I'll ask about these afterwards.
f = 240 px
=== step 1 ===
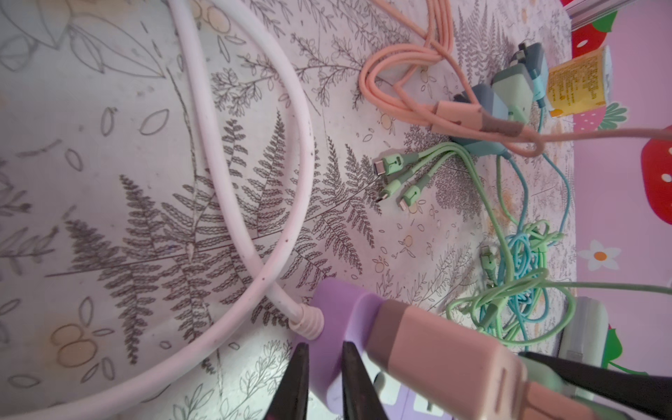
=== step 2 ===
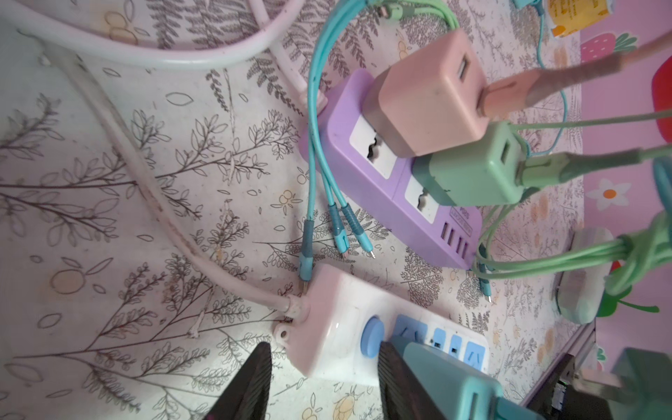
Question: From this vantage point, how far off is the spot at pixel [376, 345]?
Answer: The depth is 132 millimetres.

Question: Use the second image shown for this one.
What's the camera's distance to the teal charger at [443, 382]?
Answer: 109 millimetres or so.

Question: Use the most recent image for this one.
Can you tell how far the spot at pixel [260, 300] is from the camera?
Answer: That's 120 millimetres.

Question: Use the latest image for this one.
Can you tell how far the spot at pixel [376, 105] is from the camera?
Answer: I'd estimate 115 millimetres.

